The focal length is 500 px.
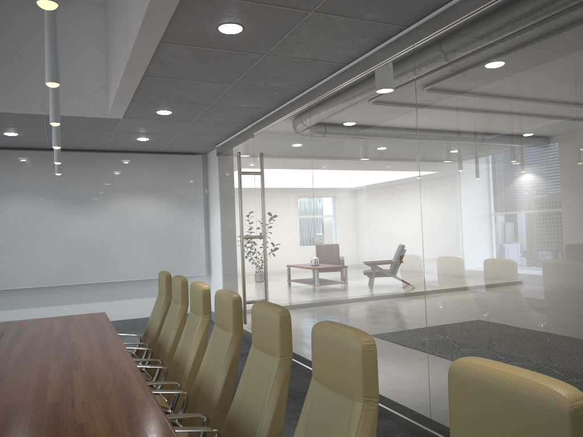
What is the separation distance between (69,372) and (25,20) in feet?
16.8

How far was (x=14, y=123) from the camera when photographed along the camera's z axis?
284 inches

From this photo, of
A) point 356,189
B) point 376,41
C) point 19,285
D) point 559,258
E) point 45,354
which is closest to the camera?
point 559,258

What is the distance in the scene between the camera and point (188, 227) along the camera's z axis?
10.3m

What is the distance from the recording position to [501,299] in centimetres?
352

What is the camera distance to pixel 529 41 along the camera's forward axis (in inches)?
128

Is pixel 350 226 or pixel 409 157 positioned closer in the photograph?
pixel 409 157

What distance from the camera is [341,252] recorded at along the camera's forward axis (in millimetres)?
5519

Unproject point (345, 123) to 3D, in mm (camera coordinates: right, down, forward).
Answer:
(579, -1009, 5376)

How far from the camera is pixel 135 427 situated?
2421 mm

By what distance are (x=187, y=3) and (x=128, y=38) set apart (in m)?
1.25

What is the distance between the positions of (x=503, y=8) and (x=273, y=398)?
294cm

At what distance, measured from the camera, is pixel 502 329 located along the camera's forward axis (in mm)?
3521

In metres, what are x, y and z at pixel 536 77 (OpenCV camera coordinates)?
(1.56, -0.90, 3.22)

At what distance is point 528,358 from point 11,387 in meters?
3.32

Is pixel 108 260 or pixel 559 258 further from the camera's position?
pixel 108 260

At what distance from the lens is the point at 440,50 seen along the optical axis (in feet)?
13.2

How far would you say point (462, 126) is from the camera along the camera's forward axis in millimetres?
3826

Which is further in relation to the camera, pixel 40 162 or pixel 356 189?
pixel 40 162

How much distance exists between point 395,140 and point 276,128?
2820mm

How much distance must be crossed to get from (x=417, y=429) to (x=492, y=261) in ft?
5.78

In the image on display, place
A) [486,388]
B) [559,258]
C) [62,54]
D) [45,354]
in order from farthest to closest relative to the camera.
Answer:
[62,54] → [45,354] → [559,258] → [486,388]

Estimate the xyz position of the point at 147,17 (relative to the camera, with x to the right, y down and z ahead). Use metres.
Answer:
(-1.10, -1.55, 3.88)
